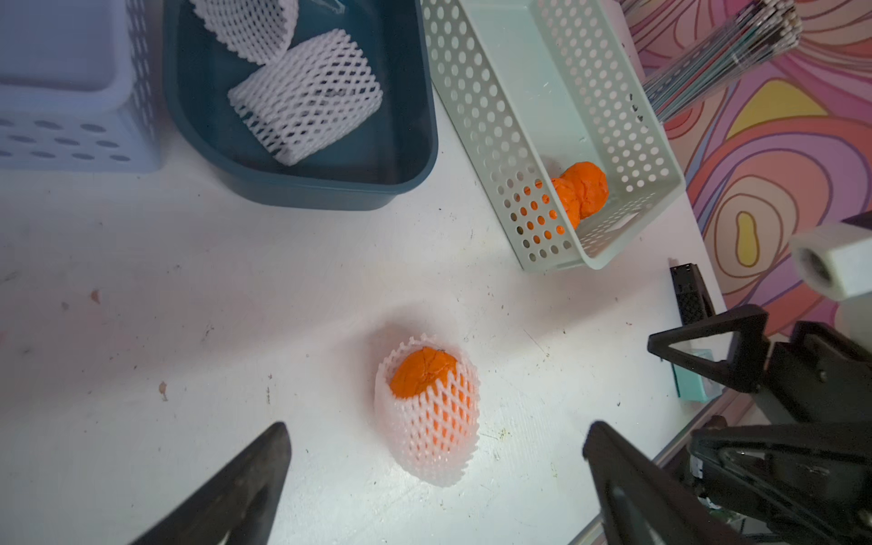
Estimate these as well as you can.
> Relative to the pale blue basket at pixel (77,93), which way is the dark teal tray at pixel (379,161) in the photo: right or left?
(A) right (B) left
(A) right
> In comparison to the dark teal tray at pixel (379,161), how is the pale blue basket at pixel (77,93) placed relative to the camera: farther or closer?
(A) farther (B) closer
(B) closer
